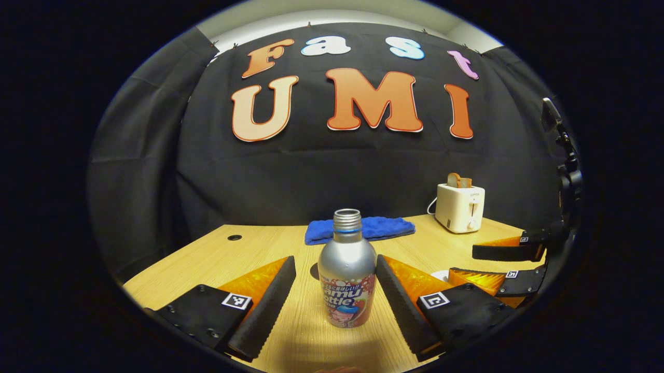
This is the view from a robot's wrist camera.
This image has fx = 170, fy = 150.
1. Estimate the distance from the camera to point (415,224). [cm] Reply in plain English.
Somewhere near 53.6 centimeters.
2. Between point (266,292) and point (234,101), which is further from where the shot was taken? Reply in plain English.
Point (234,101), I'd say.
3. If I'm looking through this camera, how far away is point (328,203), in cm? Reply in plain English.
It's 59.2 centimeters away.
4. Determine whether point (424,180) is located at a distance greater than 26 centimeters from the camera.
yes
